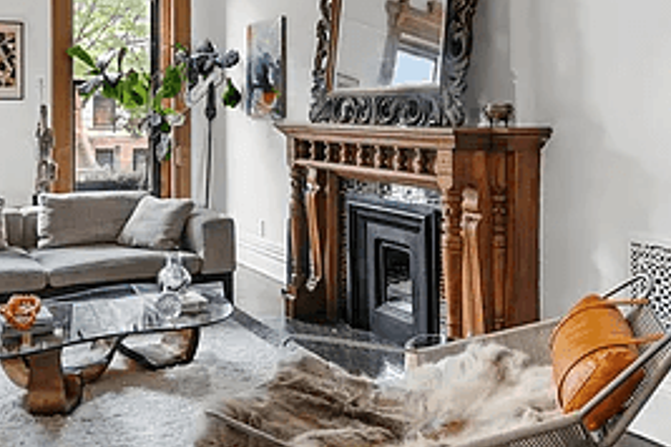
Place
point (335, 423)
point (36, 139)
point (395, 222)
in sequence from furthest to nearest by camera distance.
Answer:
1. point (36, 139)
2. point (395, 222)
3. point (335, 423)

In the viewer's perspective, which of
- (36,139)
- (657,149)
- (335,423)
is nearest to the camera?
(335,423)

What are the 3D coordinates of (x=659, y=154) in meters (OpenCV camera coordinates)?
(1.19, -0.27, 3.37)

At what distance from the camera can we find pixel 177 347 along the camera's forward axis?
4095mm

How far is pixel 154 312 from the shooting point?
3.70 m

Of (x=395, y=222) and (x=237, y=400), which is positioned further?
(x=395, y=222)

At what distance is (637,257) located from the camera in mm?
3481

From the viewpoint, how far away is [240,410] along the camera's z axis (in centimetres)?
227

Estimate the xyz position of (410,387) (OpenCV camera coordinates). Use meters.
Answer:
(0.21, 0.48, 2.65)

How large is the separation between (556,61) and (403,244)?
1.26 metres

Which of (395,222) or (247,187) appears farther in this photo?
(247,187)

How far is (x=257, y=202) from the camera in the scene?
257 inches

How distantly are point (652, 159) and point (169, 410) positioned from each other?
2.11 meters

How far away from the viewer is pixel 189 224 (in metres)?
5.13

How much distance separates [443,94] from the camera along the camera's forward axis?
3.98 metres

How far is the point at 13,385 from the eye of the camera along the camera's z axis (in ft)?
11.9

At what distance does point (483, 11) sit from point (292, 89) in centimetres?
224

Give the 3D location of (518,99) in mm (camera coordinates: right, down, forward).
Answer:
(791, -558, 3831)

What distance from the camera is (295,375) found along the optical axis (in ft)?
8.30

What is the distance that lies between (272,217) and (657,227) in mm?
3345

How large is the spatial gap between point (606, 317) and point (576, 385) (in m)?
0.33

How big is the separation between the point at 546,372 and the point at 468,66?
1.70 metres

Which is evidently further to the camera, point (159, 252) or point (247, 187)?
point (247, 187)
